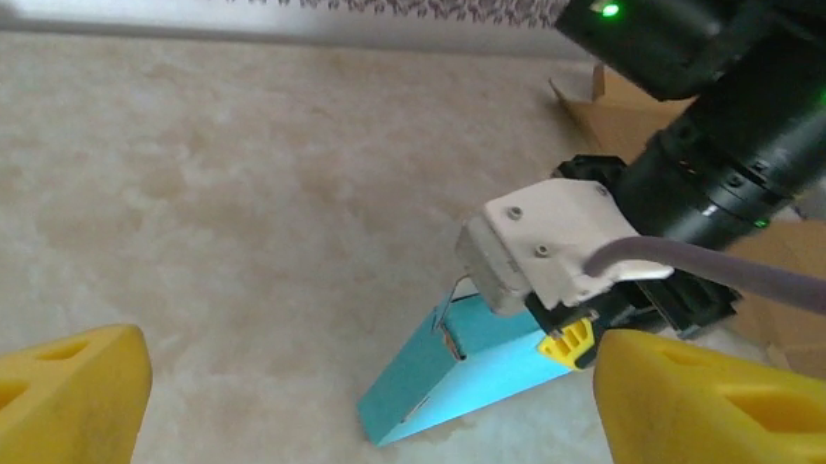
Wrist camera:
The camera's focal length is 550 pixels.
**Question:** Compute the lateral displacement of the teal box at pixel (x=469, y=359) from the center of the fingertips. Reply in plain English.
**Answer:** Measured left/right from the fingertips, the teal box sits 4.6 cm to the right.

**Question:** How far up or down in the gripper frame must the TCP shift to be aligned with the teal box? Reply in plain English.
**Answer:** For the arm to point straight at the teal box, its up/down shift in the gripper's own frame is 13.1 cm down.

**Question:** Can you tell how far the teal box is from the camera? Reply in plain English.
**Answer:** In camera coordinates, the teal box has a depth of 26.2 cm.

